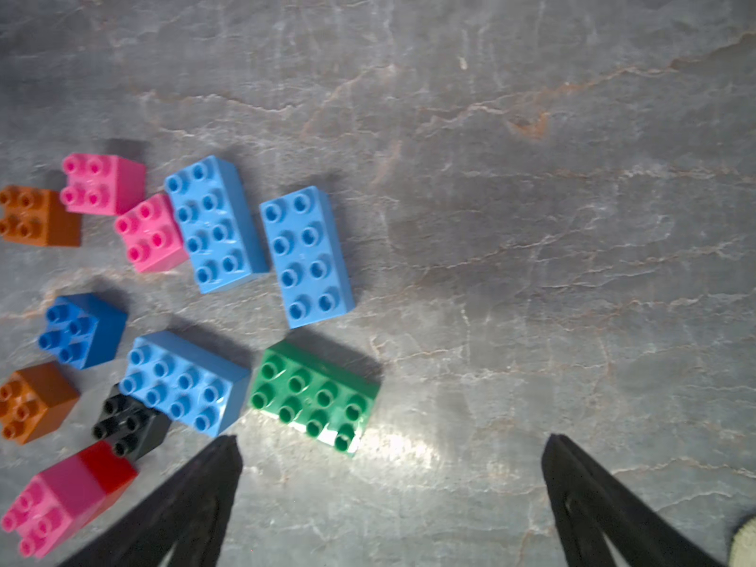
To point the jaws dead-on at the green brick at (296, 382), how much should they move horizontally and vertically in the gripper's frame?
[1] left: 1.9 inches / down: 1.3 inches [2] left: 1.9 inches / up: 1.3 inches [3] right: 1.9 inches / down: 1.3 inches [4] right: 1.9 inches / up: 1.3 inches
1
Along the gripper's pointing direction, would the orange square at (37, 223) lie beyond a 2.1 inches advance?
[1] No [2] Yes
2
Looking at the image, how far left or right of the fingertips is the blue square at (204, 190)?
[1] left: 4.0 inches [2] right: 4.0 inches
1
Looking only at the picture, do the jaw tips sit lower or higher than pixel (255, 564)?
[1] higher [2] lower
1
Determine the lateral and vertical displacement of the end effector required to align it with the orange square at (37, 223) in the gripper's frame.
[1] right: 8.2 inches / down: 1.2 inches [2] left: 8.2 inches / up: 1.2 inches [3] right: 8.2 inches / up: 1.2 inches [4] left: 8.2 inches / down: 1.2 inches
2
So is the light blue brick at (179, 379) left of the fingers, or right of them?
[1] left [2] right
1
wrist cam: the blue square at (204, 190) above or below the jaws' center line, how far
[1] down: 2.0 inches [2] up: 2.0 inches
2
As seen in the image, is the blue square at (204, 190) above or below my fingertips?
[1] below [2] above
2
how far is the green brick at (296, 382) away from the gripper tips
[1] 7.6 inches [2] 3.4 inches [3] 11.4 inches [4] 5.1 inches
2
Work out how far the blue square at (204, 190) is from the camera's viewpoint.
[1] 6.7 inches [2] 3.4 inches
1
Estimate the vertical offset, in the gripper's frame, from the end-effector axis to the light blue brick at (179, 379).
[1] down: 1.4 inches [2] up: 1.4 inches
1
